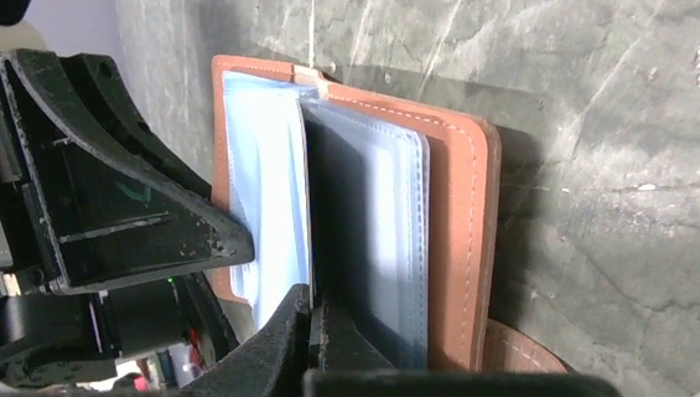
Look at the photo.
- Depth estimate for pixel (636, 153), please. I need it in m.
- Roughly 0.08 m
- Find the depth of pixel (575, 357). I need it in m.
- Roughly 0.09 m
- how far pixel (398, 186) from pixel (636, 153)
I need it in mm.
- Roughly 45 mm
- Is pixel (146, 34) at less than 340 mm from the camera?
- No
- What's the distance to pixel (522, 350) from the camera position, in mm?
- Roughly 103 mm
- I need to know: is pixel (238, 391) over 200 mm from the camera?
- No
